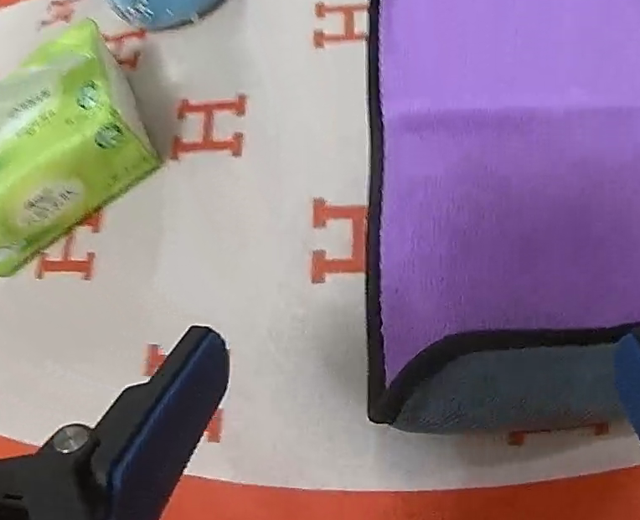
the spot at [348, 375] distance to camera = 23 cm
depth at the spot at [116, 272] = 27 cm
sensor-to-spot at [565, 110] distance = 25 cm
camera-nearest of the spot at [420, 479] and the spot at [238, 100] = The spot at [420, 479]
